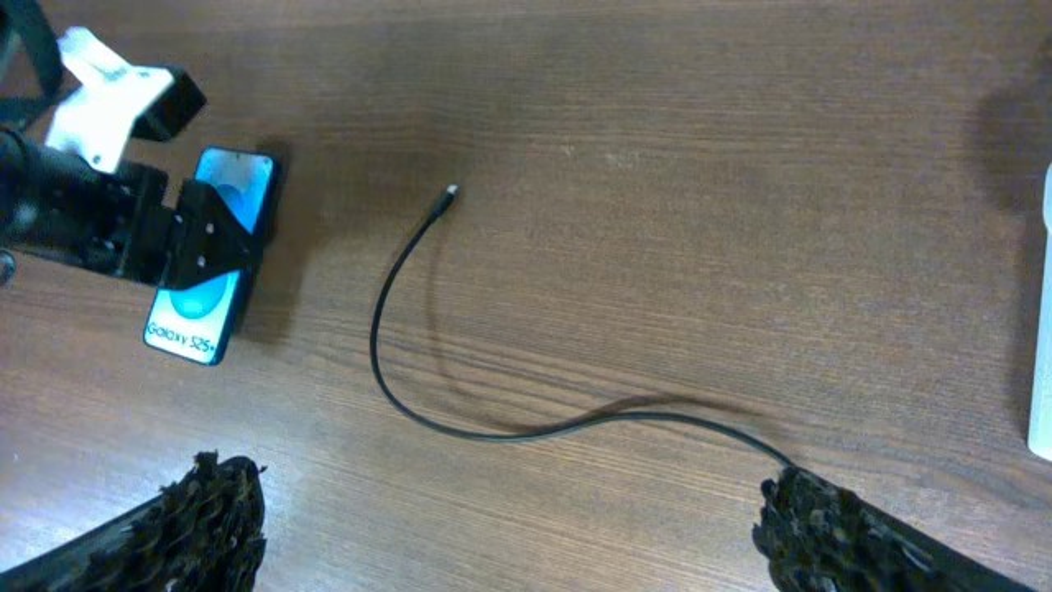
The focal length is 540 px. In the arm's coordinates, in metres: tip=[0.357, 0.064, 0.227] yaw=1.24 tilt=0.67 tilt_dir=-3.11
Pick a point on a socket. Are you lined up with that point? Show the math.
Socket: pixel (1046, 362)
Spot straight below the gripper: (630, 426)
Offset right in the picture ≈ 0.206 m
Offset up in the picture ≈ 0.036 m
Picture right, in the arm's axes = (cos(yaw), sin(yaw)) = (cos(1.24), sin(1.24)) = (0.325, 0.946)
Picture up, in the arm's axes = (-sin(yaw), cos(yaw)) = (-0.946, 0.325)
Move = offset right * picture right + offset up * picture up = 0.206 * (0.325, 0.946) + 0.036 * (-0.946, 0.325) = (0.033, 0.207) m
New position = tip + move = (0.357, 0.064) + (0.033, 0.207) = (0.390, 0.271) m
Distance to move = sqrt(0.033^2 + 0.207^2) = 0.210 m
Lined up (within 0.02 m)? 0.210 >= 0.02, so no
